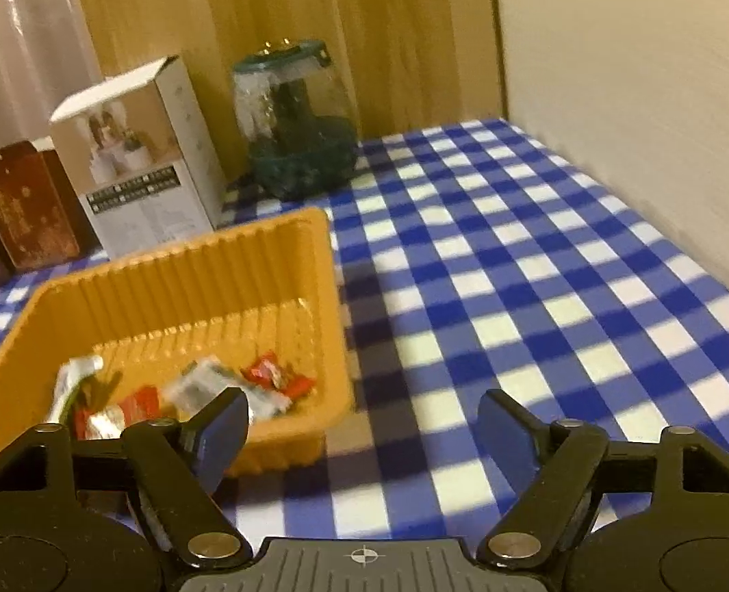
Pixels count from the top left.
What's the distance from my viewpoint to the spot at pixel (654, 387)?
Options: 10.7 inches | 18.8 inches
10.7 inches
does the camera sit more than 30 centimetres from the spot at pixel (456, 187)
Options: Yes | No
Yes
